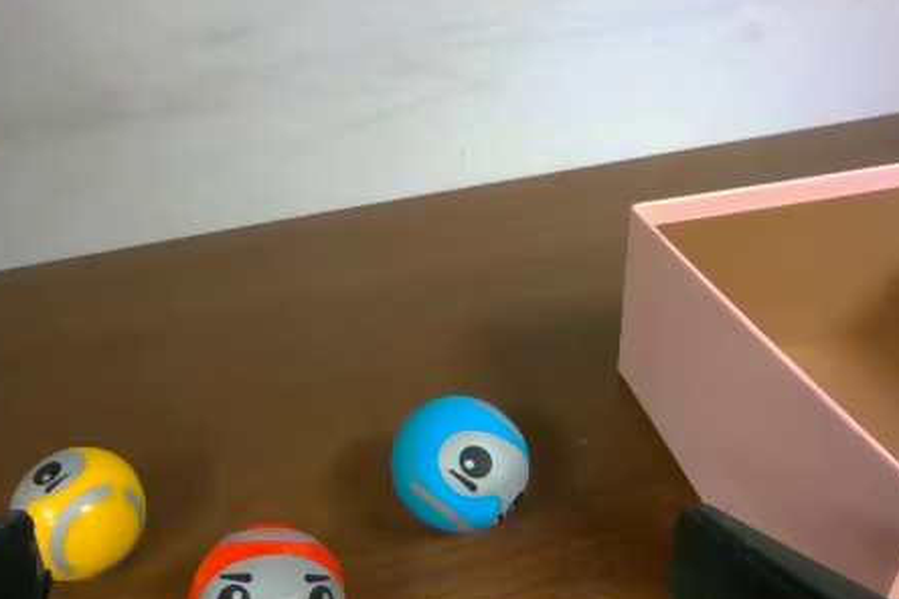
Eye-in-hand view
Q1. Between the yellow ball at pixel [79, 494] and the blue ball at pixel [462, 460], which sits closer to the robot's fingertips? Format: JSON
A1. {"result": "blue ball"}

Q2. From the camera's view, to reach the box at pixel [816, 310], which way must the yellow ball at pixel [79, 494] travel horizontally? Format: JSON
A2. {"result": "right"}

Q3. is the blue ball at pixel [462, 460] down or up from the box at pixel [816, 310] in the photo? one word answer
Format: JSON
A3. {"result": "down"}

